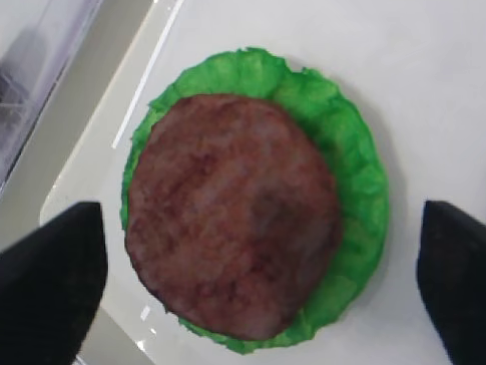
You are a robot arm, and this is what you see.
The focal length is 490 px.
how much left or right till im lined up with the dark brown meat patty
left 0.9 cm
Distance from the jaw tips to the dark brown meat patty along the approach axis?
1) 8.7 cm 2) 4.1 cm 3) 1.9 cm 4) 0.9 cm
2
